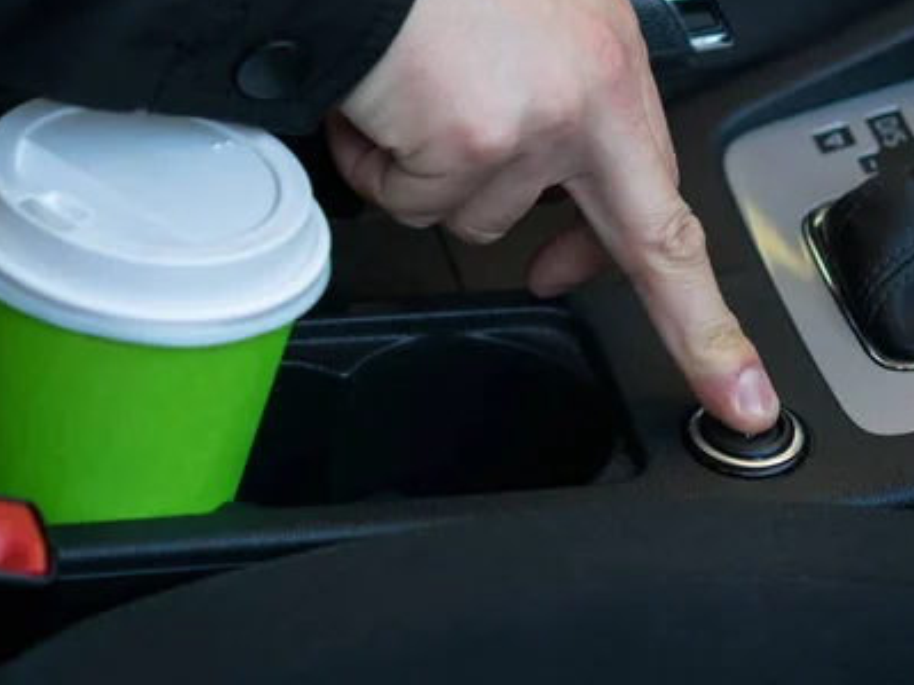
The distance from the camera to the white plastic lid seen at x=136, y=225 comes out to 0.63 m.
